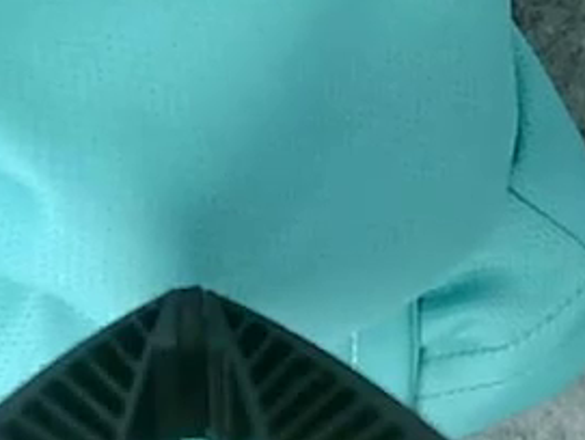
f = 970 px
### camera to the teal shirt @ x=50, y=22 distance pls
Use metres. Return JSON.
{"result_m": 0.125}

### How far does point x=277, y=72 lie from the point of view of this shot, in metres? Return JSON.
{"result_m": 0.133}

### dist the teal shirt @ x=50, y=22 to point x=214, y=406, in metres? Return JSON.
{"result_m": 0.054}

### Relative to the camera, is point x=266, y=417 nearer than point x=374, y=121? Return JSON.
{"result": true}

